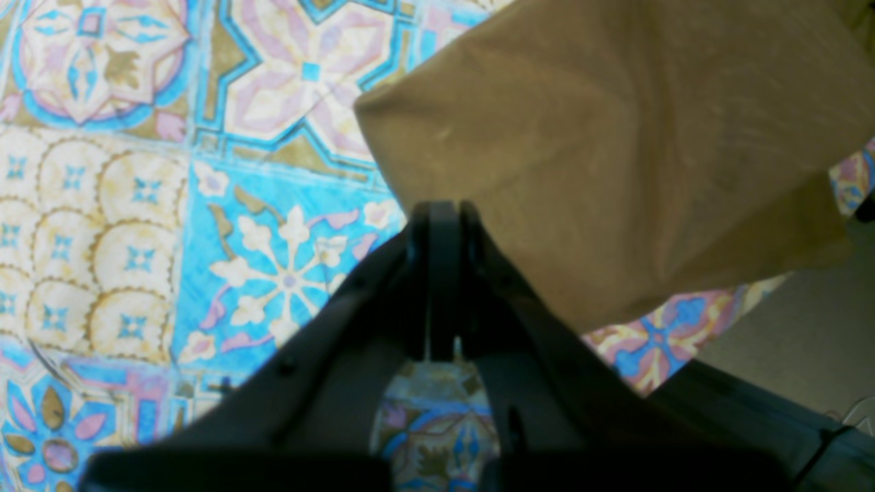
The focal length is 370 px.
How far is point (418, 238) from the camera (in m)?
0.095
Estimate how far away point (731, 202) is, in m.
0.173
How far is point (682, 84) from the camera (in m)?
0.171
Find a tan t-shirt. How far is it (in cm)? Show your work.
Location: (616, 152)
Edges: (379, 166), (832, 166)
Apparent size = 832 - 379 = 453 px
Physical size ~ 22.1 cm
Distance from the camera = focal length * physical size / apparent size = 370 * 22.1 / 453 = 18.1 cm
